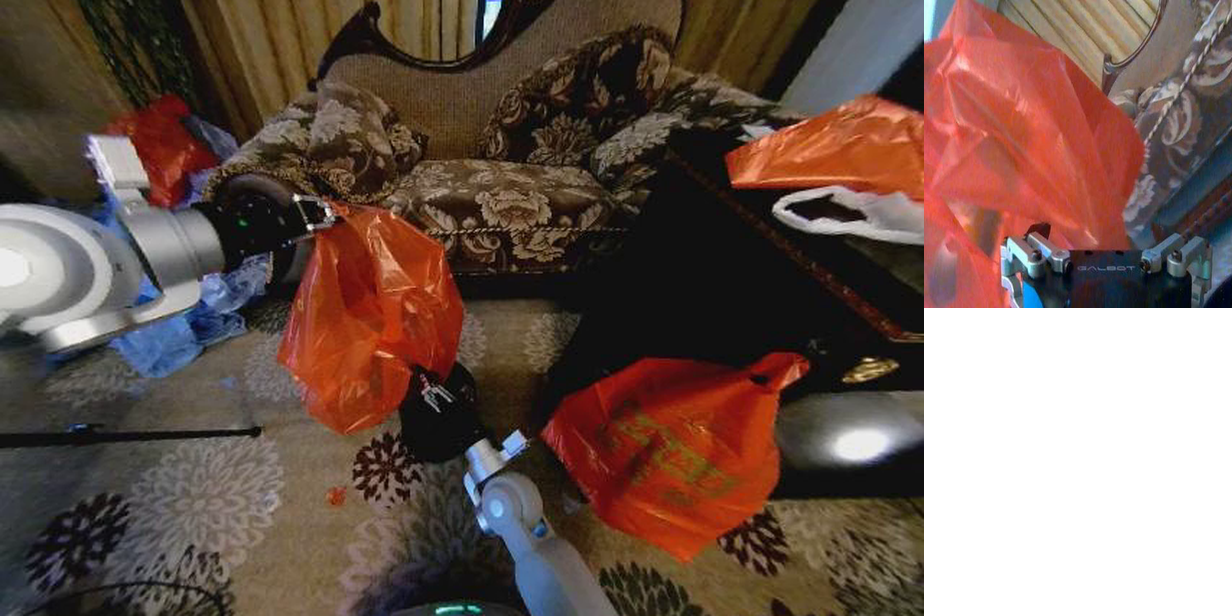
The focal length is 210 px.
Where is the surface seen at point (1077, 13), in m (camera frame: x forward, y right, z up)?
(2.195, 0.000, 1.099)

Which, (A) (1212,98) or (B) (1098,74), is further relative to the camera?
(B) (1098,74)

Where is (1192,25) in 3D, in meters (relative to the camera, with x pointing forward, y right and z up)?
(1.204, 0.683, 0.569)

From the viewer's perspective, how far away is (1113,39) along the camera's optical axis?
6.894 ft

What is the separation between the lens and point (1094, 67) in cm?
224.1

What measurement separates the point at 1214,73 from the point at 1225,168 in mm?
257

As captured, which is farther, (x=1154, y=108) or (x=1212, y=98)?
(x=1154, y=108)

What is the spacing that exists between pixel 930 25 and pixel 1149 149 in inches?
92.71

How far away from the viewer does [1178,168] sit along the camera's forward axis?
646mm

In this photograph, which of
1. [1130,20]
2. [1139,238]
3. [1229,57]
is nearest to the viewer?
[1229,57]

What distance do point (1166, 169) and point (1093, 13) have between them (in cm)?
183.5

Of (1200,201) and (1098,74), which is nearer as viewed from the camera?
(1200,201)

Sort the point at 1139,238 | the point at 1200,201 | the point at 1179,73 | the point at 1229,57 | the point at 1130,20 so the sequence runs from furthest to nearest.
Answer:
the point at 1130,20 > the point at 1139,238 > the point at 1200,201 > the point at 1179,73 > the point at 1229,57

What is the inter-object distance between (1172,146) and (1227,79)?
7.84 inches

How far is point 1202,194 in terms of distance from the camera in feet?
2.347

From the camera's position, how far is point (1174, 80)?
0.643 m

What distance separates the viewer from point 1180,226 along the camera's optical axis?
2.536ft

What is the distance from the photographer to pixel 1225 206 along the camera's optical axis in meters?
0.679

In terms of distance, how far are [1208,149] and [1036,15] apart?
7.704 ft

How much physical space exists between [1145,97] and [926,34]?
215.1 centimetres

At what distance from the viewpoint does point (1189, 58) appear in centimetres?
60.9

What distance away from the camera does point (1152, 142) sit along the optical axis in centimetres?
68.2

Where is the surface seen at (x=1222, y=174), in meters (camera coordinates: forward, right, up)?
(0.673, 0.485, -0.052)
